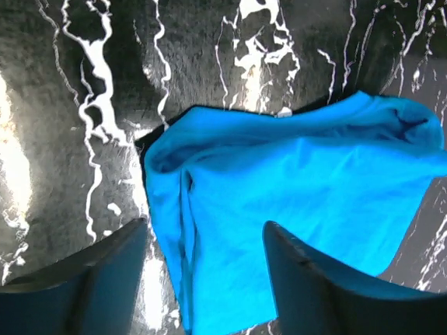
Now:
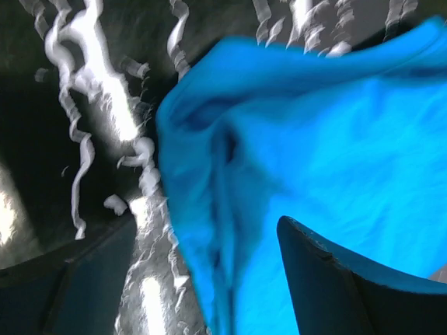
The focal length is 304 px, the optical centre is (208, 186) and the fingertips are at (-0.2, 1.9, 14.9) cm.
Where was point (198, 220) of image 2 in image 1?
[170, 224]
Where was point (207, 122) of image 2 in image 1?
[180, 161]
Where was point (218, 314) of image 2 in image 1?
[183, 291]
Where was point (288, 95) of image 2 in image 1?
[241, 145]
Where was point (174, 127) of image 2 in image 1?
[156, 163]
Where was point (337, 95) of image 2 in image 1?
[279, 147]
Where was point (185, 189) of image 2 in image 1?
[161, 203]
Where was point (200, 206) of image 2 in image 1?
[171, 215]
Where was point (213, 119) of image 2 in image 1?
[184, 159]
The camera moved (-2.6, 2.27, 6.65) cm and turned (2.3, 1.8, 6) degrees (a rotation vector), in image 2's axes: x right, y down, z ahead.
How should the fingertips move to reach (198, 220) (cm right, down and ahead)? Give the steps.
In image 1: (170, 224)
Lens distortion: small
Without the rotation = (170, 224) rotated by (-2.3, -1.8, -6) degrees = (165, 241)
Parallax in x = 165 − 198 = -33 px
Pixels from centre = 165 − 208 = -43 px
Depth = (focal length × move right − pixels from centre × move ahead) / parallax = (304 × (-2.6) − (-43) × 6.65) / (-33) = (-790.4 − (-285.95)) / (-33) = -504.45 / (-33) = 15.3 cm
Right of the camera = (x − centre x) × depth / focal length = (198 − 208) × 15.3 / 304 = -0.5 cm
Down from the camera = (y − centre y) × depth / focal length = (220 − 186) × 15.3 / 304 = 1.7 cm
Offset = (right, down, depth) − fingertips = (-0.5, 1.7, 15.3) − (-0.2, 1.9, 14.9) = (-0.3, -0.2, 0.4) cm
Is that point where the fingertips would close? yes
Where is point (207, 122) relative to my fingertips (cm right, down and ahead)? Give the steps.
In image 1: (180, 161)
Lens distortion: small
Without the rotation = (180, 161) rotated by (-2.3, -1.8, -6) degrees = (169, 177)
Parallax in y = 177 − 122 = 55 px
Pixels from centre = 177 − 186 = -9 px
Depth = (focal length × move down − pixels from centre × move ahead) / parallax = (304 × 2.27 − (-9) × 6.65) / 55 = (690.08 − (-59.85)) / 55 = 749.93 / 55 = 13.6 cm
Right of the camera = (x − centre x) × depth / focal length = (207 − 208) × 13.6 / 304 = 0.0 cm
Down from the camera = (y − centre y) × depth / focal length = (122 − 186) × 13.6 / 304 = -2.9 cm
Offset = (right, down, depth) − fingertips = (0.0, -2.9, 13.6) − (-0.2, 1.9, 14.9) = (0.2, -4.8, -1.3) cm
Is that point where the fingertips would close? no
